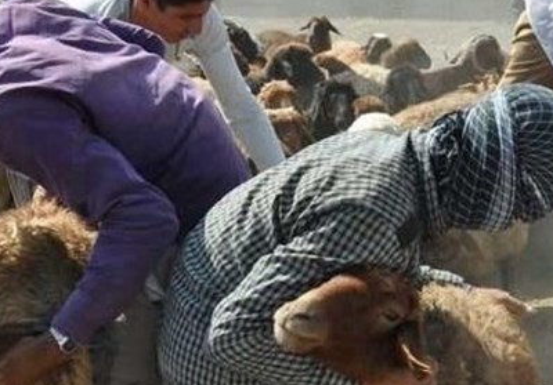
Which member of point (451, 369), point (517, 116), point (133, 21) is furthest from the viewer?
point (133, 21)

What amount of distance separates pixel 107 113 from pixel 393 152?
80 cm

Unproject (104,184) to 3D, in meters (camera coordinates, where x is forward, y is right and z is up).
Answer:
(2.61, -0.44, 0.02)

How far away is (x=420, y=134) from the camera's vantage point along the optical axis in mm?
2647

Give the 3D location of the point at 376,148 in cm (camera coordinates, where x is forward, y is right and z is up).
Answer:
(261, 26, 11)

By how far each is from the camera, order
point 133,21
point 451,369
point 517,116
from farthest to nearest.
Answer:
1. point 133,21
2. point 451,369
3. point 517,116

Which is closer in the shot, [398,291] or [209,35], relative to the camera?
[398,291]

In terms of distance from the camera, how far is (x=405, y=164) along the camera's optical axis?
8.44 ft

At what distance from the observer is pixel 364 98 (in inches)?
311

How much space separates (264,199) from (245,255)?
0.16m

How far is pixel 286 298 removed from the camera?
246 centimetres

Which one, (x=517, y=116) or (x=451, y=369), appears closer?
(x=517, y=116)

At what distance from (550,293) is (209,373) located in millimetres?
4317

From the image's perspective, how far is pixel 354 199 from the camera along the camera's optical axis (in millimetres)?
2453

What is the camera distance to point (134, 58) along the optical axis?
2989 mm

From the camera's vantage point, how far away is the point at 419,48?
474 inches

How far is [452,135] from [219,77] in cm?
213

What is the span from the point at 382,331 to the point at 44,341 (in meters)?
0.92

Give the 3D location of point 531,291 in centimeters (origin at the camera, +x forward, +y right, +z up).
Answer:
(666, 170, -66)

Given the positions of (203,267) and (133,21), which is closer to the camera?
(203,267)

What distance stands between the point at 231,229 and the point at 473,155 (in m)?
0.67

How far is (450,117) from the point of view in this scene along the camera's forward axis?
262 centimetres

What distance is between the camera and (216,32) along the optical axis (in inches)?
182
